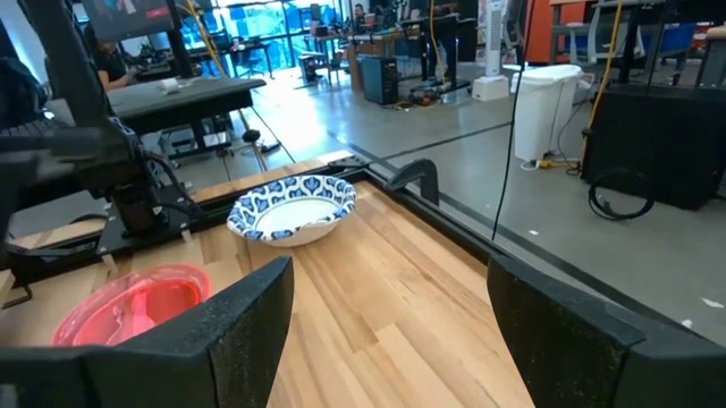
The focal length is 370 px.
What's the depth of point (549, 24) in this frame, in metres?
4.094 metres.
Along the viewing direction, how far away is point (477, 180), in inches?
98.0 inches.
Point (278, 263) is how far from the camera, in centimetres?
9.8 centimetres.
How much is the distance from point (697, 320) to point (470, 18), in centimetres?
407.8 centimetres.
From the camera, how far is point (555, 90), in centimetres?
242.7 centimetres.
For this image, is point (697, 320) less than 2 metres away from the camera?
Yes.
